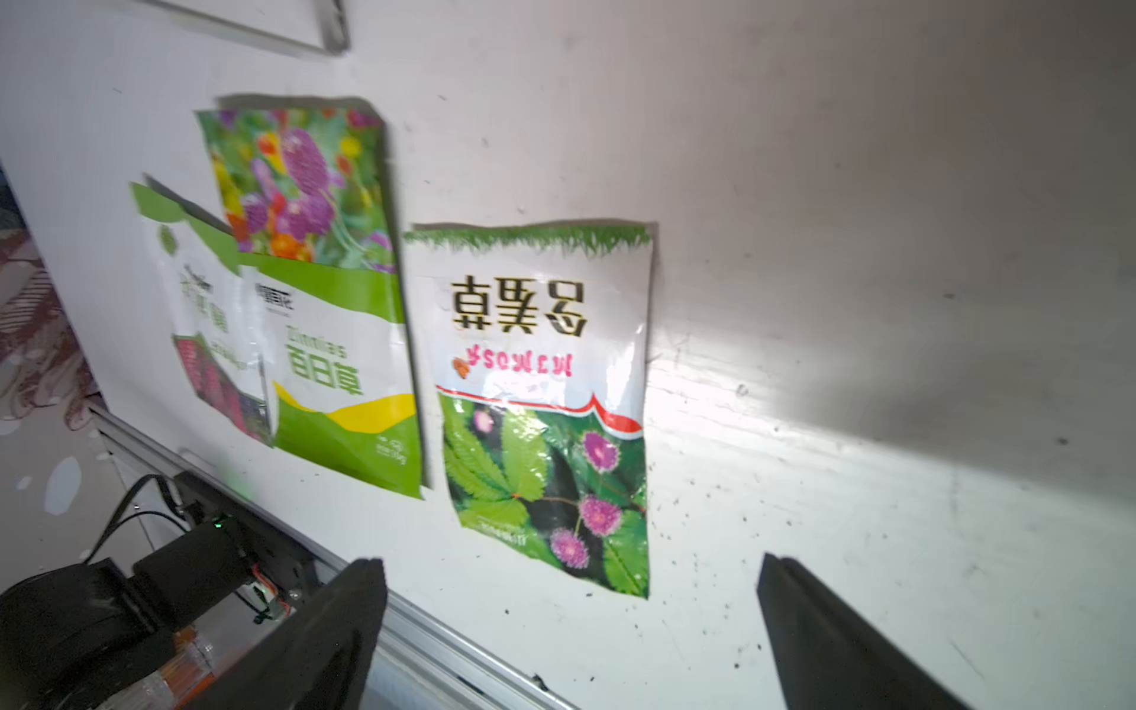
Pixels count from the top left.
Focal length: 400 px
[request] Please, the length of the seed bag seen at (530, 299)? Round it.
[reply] 14 centimetres
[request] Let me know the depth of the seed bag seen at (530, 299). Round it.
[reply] 15 centimetres
